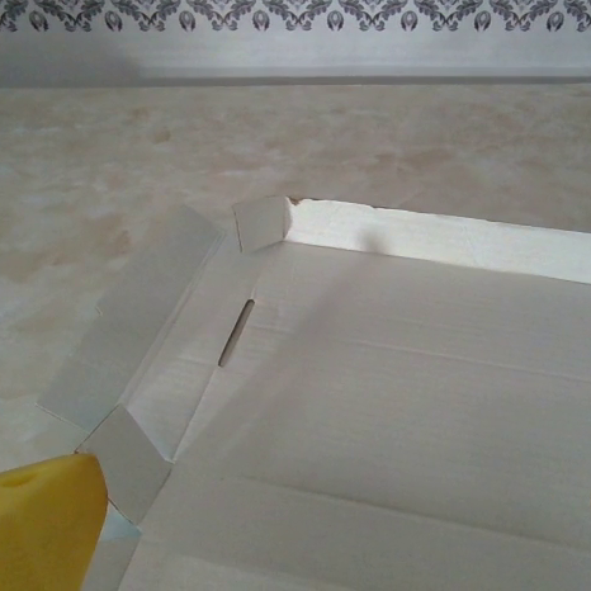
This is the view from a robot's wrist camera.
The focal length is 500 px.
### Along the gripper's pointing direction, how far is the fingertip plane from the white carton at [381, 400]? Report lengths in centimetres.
9.5

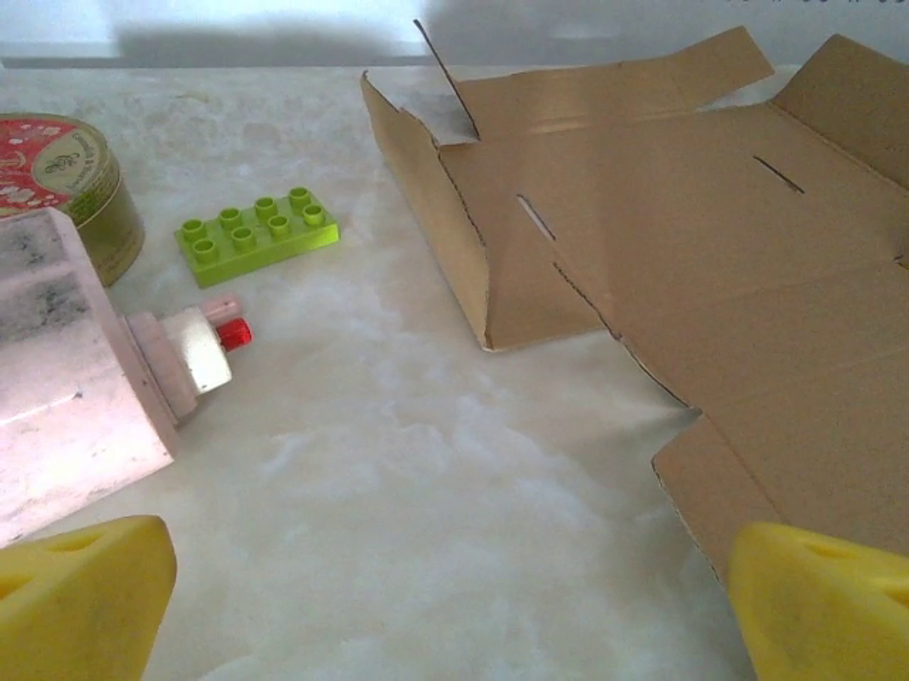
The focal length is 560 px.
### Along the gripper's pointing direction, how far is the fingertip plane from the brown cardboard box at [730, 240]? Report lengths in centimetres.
19.1

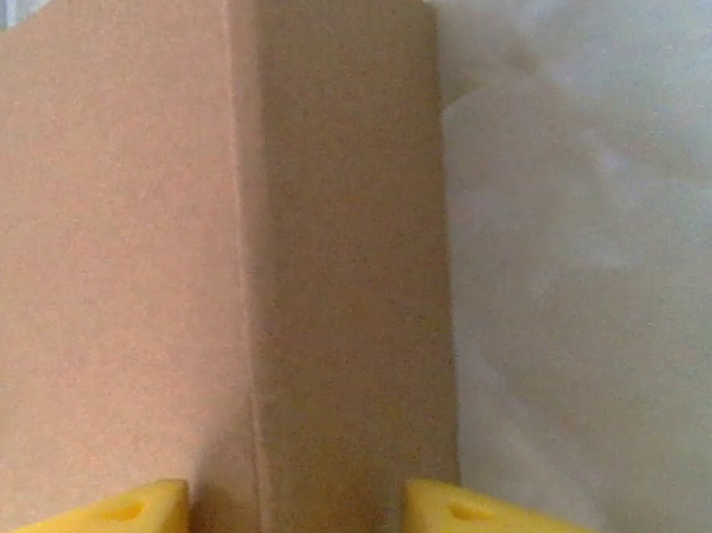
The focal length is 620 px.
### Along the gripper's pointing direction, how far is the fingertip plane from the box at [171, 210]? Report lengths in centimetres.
1.9

